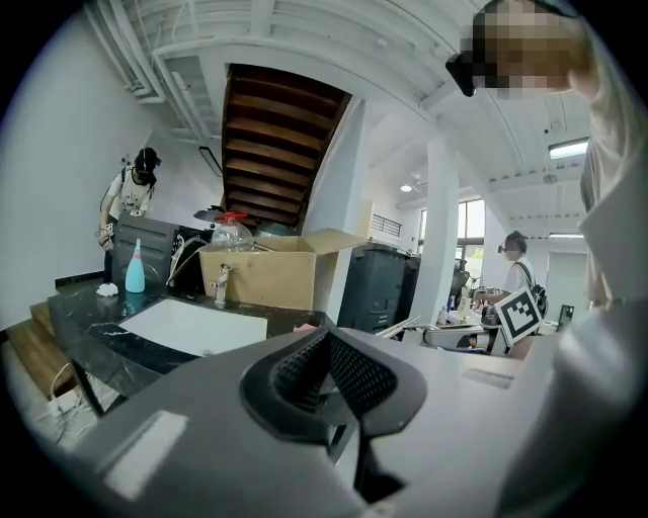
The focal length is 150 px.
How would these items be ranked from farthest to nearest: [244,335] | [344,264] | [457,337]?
[344,264], [244,335], [457,337]

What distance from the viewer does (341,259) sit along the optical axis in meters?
1.006

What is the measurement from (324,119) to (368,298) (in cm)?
184.9

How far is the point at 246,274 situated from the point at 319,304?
2.175 feet

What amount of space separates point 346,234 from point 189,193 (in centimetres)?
337.2

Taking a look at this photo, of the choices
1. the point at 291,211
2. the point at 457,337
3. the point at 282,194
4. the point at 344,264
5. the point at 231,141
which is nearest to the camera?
the point at 457,337

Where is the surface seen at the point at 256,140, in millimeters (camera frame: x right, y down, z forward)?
(-823, -1388, 1463)

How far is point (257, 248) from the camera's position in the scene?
3.073ft

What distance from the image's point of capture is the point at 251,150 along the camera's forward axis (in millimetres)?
1498

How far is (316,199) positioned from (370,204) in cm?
88.9

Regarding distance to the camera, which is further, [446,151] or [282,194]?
[282,194]

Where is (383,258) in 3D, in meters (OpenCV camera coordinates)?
(0.457, 0.015, 1.178)

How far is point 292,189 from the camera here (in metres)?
2.093

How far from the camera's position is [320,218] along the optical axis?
1619mm

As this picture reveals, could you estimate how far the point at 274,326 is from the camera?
0.505m

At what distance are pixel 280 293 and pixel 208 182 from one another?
3708 millimetres

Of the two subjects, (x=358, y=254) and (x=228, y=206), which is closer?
(x=358, y=254)

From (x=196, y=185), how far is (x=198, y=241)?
283.6 cm

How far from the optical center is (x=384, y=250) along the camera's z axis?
3.778 feet

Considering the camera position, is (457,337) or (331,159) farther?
(331,159)

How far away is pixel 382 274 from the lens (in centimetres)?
118.1

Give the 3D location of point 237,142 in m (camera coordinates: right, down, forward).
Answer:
(-1.060, -1.375, 1.423)

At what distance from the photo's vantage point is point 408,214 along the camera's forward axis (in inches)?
245.48
